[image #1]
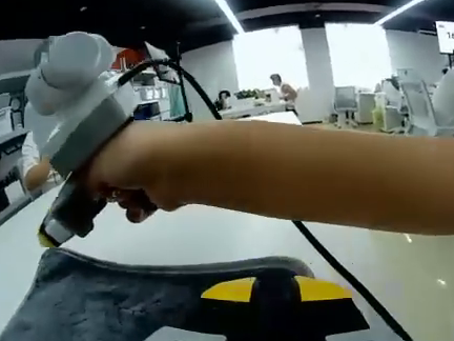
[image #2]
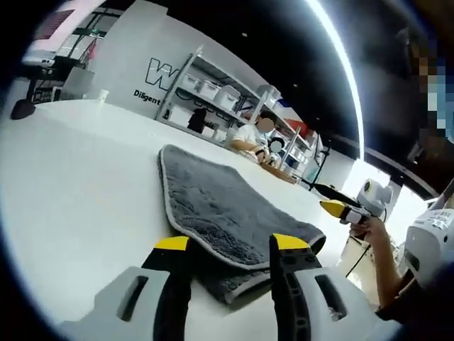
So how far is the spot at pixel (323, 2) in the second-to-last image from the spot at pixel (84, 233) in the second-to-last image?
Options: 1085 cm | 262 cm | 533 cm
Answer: 533 cm
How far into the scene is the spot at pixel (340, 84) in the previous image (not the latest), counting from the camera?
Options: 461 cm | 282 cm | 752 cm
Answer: 461 cm
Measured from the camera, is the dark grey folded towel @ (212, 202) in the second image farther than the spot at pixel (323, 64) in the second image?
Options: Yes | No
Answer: No
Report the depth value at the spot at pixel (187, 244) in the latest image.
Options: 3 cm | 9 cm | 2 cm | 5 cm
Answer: 9 cm
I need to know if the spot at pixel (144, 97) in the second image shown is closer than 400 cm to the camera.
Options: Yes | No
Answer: Yes
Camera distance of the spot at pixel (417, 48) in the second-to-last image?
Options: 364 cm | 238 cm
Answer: 364 cm
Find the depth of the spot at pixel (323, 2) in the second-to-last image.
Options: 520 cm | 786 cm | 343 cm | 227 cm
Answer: 343 cm
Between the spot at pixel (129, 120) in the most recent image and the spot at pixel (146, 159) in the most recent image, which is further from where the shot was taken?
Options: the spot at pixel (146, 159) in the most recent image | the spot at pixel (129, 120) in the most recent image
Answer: the spot at pixel (129, 120) in the most recent image
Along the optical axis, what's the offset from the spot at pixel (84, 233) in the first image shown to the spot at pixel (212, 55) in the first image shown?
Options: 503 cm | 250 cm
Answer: 503 cm
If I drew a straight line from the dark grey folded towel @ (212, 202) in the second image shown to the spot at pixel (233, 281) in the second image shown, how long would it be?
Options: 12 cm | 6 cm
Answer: 12 cm
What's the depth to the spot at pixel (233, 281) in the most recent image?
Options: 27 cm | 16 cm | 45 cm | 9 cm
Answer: 9 cm
